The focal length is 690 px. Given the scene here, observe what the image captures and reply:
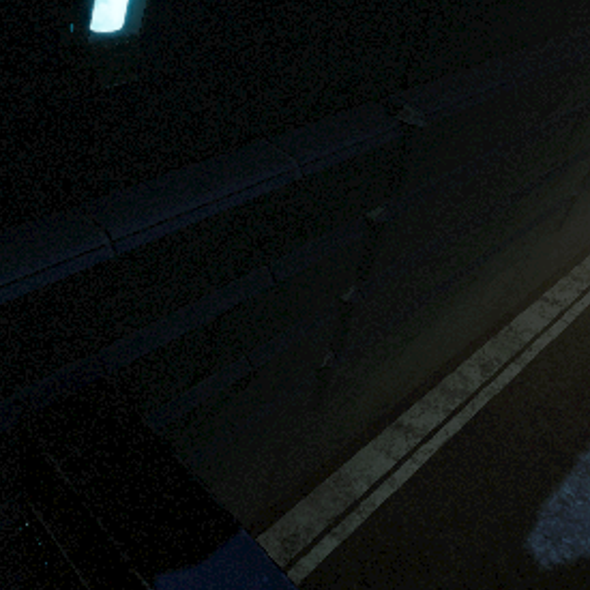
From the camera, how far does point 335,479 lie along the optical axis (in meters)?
9.97

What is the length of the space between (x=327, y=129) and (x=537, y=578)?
7271mm

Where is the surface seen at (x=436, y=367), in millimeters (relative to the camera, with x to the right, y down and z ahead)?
(2236, 1118, 11795)

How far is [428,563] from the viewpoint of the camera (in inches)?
371

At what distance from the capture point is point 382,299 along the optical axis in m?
7.11

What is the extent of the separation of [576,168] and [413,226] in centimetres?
457

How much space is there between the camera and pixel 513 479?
1073 cm

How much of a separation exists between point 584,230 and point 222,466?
10707mm

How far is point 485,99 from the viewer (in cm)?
605

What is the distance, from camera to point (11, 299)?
3120 mm

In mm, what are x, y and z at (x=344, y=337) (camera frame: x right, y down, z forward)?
(451, 388, 6958)

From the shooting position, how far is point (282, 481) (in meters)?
9.01

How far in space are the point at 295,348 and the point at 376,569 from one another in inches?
170

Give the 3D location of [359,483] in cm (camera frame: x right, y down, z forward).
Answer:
(82, 253, 1002)

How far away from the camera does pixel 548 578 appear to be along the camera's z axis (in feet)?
31.8

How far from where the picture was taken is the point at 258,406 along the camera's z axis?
629 centimetres

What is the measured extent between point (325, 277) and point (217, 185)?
6.17ft

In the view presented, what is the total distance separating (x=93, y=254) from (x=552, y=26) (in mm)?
5462

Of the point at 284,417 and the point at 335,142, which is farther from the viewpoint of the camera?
the point at 284,417
